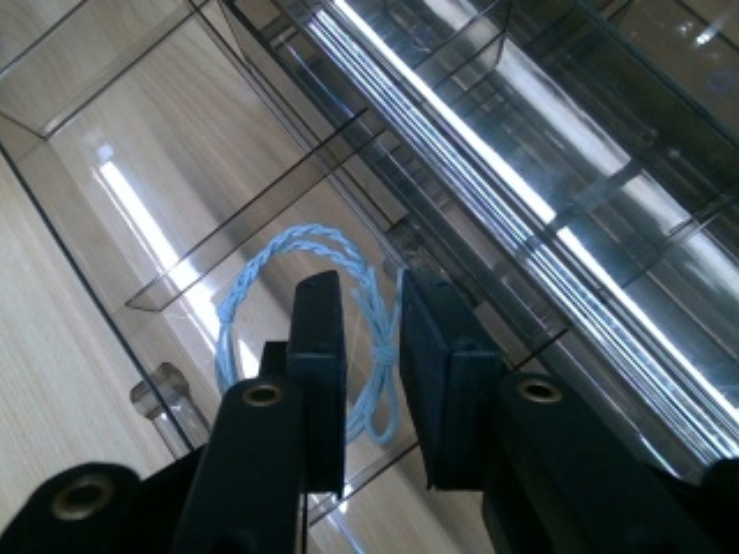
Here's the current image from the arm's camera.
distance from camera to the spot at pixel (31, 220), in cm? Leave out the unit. 22.7
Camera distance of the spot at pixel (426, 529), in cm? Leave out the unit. 19.2
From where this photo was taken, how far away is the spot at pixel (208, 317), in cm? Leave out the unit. 21.1
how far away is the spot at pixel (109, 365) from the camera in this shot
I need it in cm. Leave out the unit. 21.2
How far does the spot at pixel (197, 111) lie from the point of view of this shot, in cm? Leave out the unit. 23.3
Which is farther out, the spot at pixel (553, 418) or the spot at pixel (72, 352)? spot at pixel (72, 352)
